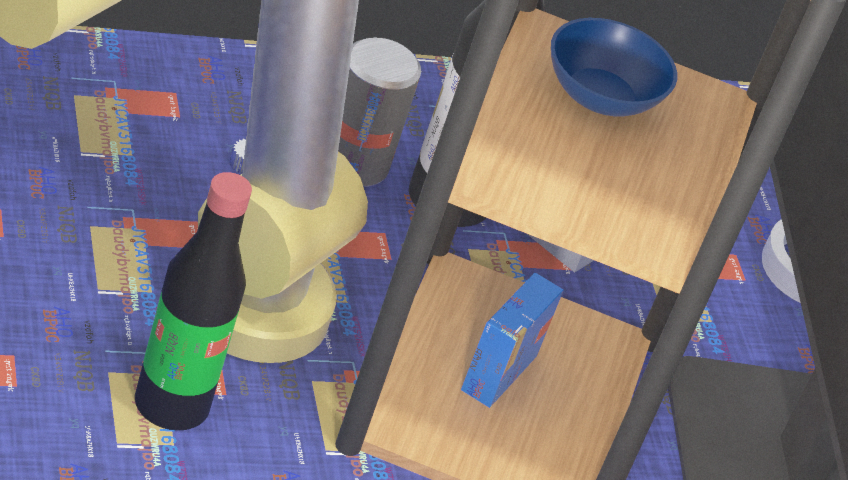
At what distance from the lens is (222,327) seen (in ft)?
6.263

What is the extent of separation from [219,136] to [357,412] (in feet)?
1.228

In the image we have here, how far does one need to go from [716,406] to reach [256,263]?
42.1 centimetres

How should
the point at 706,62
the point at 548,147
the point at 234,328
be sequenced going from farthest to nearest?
the point at 706,62
the point at 234,328
the point at 548,147

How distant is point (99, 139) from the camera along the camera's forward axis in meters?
2.199

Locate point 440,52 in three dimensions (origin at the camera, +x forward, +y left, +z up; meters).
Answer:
(3.656, -0.024, 0.268)

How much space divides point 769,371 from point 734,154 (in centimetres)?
30.8

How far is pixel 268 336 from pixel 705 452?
0.373m

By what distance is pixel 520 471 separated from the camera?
2021mm

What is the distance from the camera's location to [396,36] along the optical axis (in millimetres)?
3657

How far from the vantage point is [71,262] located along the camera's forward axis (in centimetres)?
208.1

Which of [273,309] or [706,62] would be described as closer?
[273,309]

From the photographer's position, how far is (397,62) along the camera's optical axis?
218.1cm

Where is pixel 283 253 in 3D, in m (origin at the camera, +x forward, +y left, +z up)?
(1.965, 0.108, -0.010)

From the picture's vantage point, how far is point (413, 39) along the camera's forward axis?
3.662m

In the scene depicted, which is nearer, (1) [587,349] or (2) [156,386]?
(2) [156,386]

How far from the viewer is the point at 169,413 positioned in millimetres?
1963
